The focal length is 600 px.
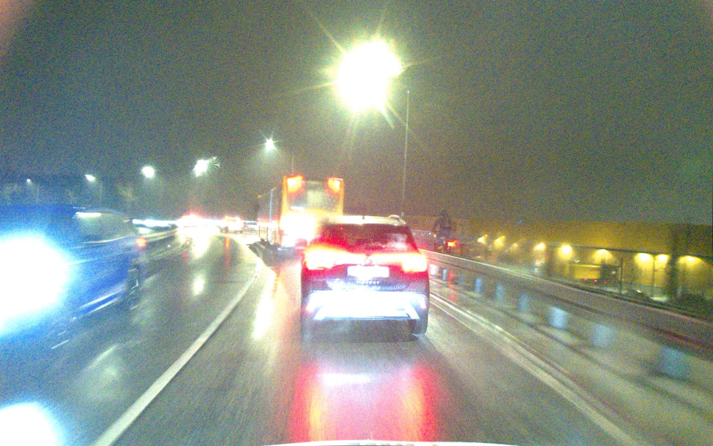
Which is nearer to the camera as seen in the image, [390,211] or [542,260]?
[390,211]

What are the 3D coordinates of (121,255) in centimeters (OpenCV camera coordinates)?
(-351, 51, 873)

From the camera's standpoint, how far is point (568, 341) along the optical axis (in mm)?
7295

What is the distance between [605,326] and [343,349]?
3038 millimetres

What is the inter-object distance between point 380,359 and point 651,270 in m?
6.61

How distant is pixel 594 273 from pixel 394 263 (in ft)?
25.2

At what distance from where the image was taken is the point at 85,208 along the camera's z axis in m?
8.37

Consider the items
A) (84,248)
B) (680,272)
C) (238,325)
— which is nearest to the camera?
(84,248)

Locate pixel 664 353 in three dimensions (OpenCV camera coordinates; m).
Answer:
(2.89, 1.22, 5.74)

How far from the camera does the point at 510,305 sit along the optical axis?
33.8ft

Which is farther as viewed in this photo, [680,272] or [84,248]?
[680,272]

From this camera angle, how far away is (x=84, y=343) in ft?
23.5

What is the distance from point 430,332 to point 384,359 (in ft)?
2.17

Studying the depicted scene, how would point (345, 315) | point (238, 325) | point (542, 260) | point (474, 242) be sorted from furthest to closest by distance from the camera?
point (474, 242) > point (542, 260) > point (238, 325) > point (345, 315)

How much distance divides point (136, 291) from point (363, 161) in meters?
4.73

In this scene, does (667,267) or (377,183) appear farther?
(667,267)

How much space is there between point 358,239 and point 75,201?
4.47 metres

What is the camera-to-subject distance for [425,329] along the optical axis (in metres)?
7.14

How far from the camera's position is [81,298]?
7279mm

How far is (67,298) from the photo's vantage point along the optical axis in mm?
6836

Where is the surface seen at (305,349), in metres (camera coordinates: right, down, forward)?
(-0.65, 1.41, 6.78)

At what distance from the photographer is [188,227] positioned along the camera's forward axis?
241 ft

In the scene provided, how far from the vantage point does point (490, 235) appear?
766 inches
